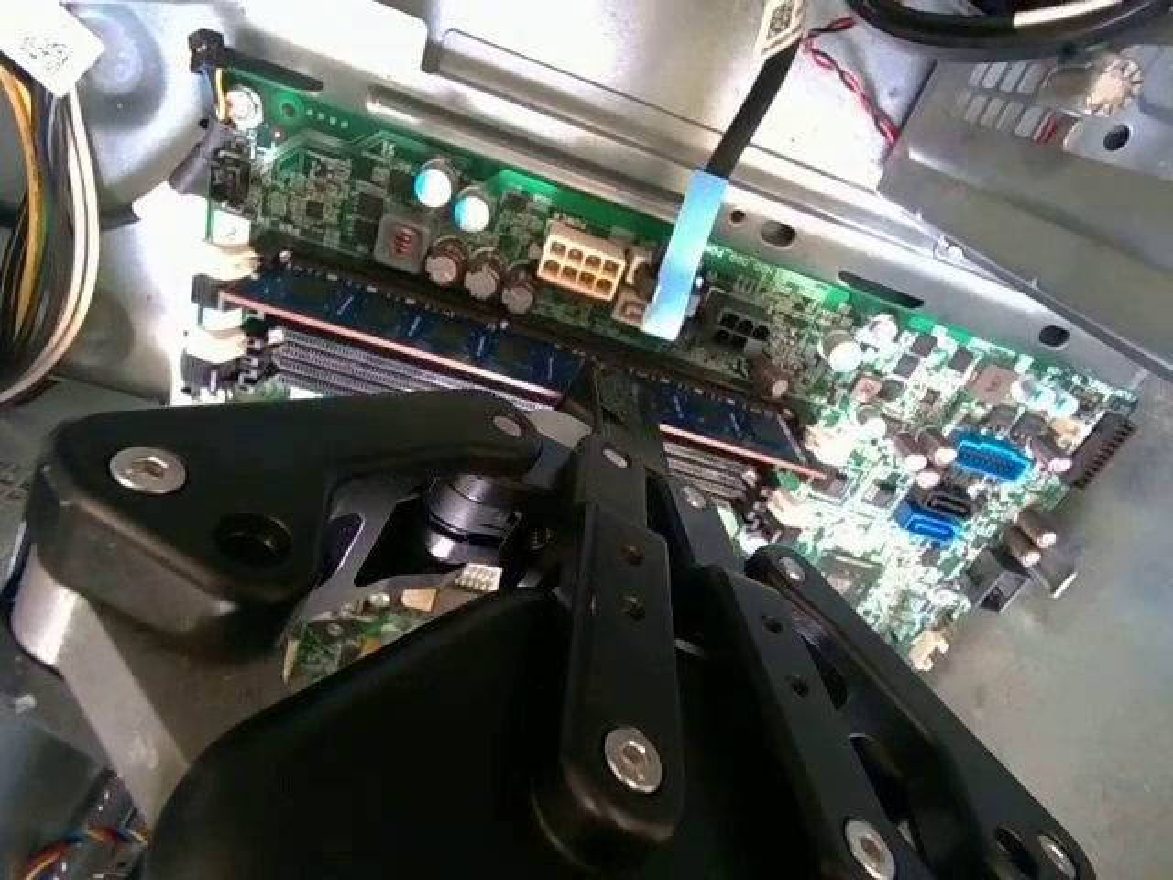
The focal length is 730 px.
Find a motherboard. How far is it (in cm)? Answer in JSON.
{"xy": [873, 439], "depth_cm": 20.1}
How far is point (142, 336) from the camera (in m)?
0.192
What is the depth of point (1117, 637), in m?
0.189
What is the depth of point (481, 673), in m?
0.073
